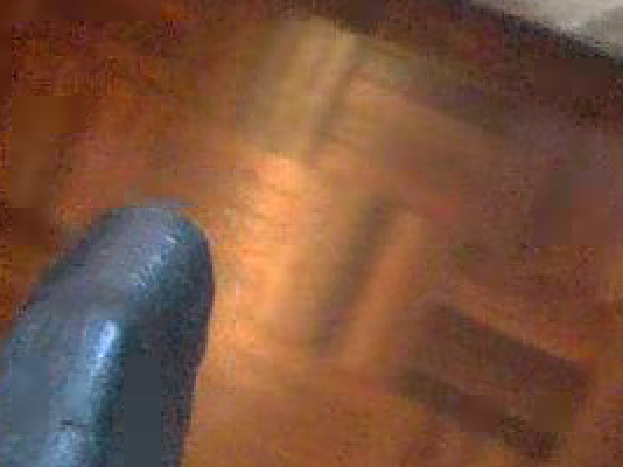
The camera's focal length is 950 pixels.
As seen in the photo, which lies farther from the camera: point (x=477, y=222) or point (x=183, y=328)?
point (x=477, y=222)

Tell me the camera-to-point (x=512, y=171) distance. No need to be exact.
0.68 m

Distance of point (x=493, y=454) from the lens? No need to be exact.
0.69 m

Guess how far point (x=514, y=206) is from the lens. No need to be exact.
0.68 m

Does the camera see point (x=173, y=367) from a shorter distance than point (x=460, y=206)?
yes

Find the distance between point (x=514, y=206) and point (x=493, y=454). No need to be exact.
0.19 m

